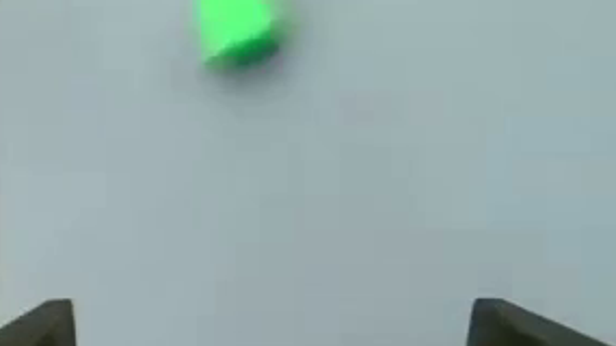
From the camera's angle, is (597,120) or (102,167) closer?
(597,120)

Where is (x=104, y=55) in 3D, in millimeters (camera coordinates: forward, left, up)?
(330, 99, 57)

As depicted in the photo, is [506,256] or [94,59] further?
[94,59]

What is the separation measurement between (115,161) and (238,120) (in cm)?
6.0

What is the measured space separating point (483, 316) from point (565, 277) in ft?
0.477

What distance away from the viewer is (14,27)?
352mm

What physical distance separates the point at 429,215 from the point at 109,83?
0.162m

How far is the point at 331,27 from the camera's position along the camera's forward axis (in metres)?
0.304

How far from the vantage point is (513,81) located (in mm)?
274

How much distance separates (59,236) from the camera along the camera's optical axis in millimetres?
300

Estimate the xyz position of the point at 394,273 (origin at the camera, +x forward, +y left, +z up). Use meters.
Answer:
(0.255, -0.030, -0.036)

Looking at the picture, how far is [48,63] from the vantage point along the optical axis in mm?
338

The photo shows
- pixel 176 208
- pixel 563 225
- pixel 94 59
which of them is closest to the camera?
pixel 563 225

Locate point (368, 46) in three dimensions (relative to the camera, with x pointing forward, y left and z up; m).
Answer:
(0.297, -0.023, 0.052)

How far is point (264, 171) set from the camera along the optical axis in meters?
0.287

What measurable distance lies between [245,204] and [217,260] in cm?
2.6

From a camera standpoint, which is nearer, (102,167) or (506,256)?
(506,256)

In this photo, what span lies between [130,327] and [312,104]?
11.8 centimetres

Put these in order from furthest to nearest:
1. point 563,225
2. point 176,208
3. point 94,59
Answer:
1. point 94,59
2. point 176,208
3. point 563,225

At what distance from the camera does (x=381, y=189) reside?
0.270 metres

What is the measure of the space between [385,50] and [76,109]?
0.478ft

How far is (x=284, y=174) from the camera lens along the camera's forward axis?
284 millimetres

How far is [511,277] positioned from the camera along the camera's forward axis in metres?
0.244
